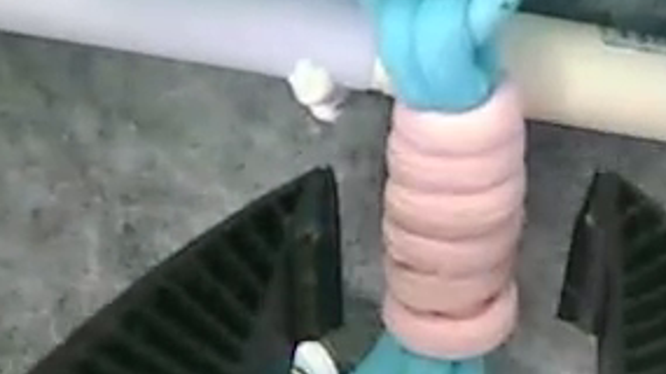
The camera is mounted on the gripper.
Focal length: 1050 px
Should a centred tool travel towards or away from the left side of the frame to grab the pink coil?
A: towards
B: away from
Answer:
B
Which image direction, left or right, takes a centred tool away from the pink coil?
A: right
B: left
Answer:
B
